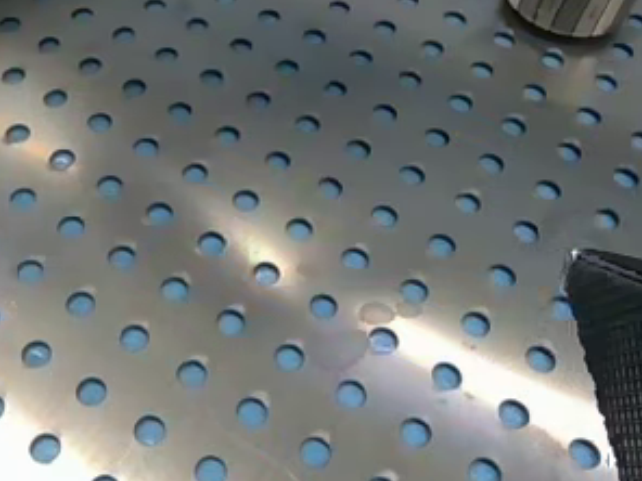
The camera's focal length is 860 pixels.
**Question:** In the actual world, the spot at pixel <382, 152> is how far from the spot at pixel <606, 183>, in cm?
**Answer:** roughly 6.1 cm

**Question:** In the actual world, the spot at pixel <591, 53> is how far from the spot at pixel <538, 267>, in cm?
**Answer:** roughly 8.5 cm

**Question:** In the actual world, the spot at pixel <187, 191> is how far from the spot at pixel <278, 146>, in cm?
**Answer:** roughly 3.0 cm

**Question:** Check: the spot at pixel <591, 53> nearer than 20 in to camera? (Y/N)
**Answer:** Y

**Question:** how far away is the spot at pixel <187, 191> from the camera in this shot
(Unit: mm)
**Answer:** I'd say 226 mm.

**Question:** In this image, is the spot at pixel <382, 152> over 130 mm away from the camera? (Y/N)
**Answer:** Y

